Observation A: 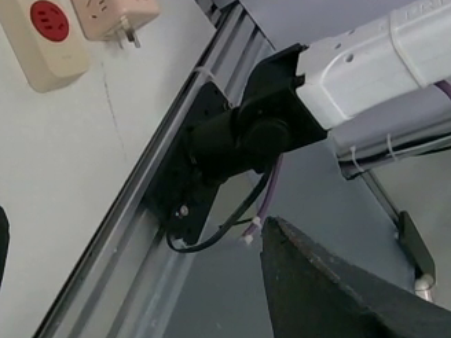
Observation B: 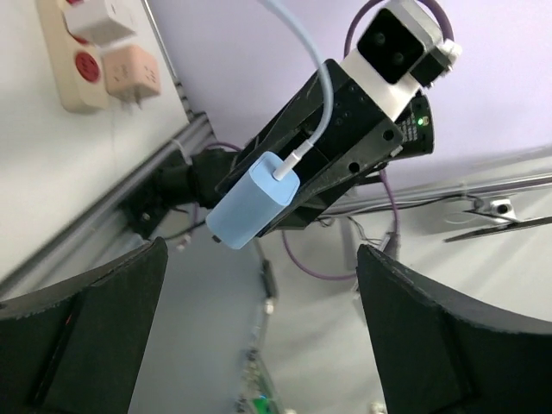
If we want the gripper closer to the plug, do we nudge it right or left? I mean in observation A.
Left
